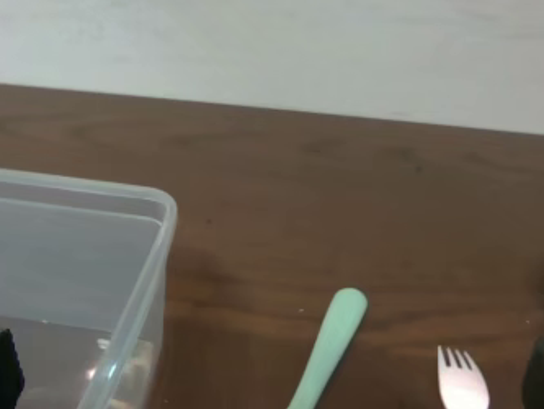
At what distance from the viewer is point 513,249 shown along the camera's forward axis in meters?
0.419

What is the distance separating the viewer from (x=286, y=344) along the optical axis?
1.058ft

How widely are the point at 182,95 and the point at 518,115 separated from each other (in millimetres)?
373

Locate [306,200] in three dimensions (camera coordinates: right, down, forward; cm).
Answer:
(2.9, -0.4, 45.6)

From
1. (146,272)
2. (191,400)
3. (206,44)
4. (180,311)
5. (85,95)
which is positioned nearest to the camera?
(146,272)

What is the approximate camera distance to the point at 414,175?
0.504 m

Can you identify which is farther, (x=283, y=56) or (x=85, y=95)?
(x=85, y=95)

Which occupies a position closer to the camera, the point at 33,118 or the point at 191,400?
the point at 191,400

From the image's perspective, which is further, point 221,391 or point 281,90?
point 281,90

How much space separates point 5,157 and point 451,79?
0.451 m

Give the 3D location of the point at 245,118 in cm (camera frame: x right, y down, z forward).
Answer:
(-2.9, -9.5, 58.0)

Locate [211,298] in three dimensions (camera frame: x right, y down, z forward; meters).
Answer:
(-0.040, 0.061, 0.351)

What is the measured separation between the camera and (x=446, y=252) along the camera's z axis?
411 millimetres

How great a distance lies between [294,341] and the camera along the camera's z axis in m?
0.326

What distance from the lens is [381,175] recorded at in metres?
0.500

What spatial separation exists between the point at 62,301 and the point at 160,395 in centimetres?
8.3

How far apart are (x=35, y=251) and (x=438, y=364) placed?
0.244 meters

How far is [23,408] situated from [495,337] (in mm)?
278

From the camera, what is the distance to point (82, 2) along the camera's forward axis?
1.789 feet

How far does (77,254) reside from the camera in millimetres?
297

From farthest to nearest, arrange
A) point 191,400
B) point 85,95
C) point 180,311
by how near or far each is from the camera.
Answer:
point 85,95 > point 180,311 > point 191,400

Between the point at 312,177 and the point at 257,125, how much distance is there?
0.115m

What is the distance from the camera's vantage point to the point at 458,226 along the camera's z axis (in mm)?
439
